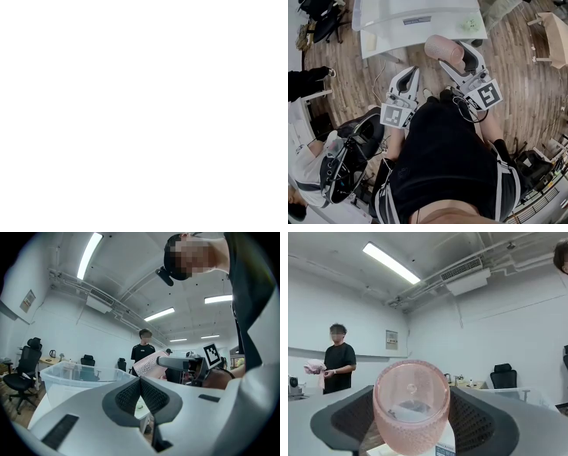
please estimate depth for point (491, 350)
About 8.1 ft.
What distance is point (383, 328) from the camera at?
About 9.8 ft.
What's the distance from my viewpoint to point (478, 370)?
About 8.4 ft.
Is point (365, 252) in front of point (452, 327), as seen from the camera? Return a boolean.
True
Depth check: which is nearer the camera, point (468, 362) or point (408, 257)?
Point (408, 257).
